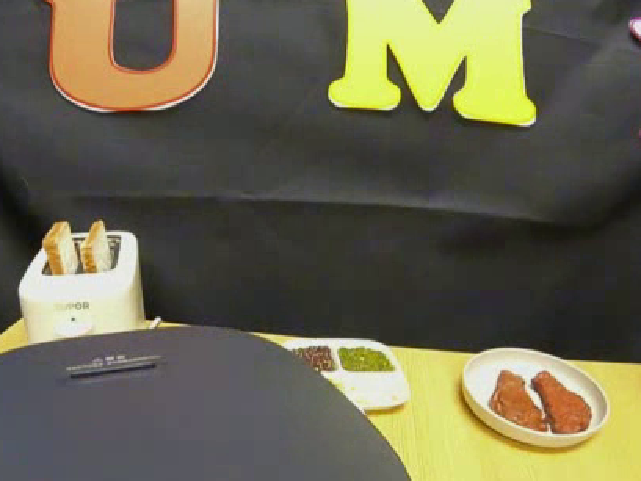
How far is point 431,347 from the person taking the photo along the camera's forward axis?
0.82m

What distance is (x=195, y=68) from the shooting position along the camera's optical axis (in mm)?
681

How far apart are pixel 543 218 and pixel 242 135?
497 mm

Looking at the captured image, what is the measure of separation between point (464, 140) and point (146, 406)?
2.219ft

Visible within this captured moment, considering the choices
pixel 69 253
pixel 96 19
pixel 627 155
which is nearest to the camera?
pixel 69 253

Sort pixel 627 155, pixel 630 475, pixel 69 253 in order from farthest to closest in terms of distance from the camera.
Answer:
pixel 627 155 > pixel 69 253 > pixel 630 475

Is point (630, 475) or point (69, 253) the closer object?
point (630, 475)

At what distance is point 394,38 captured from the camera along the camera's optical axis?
695mm

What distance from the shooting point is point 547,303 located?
31.88 inches

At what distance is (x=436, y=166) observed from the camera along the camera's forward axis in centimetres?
75.2

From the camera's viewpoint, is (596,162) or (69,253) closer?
(69,253)

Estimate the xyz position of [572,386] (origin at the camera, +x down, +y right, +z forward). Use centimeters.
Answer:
(19.1, 32.9, 55.3)

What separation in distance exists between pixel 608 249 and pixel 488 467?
55.3 cm

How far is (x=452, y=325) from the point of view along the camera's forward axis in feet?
2.67

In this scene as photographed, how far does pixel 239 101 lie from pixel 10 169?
1.250 ft

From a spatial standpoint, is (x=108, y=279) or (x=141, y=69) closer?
(x=108, y=279)

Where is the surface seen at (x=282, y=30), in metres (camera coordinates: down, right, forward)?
(-0.353, -0.040, 0.679)

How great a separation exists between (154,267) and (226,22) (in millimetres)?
440

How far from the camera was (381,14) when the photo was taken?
0.68 metres

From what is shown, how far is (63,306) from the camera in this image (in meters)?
0.43

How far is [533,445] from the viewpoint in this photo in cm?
44.9

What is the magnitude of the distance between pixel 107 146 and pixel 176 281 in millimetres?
261

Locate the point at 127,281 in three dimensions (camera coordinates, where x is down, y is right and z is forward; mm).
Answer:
(44, -193, 474)
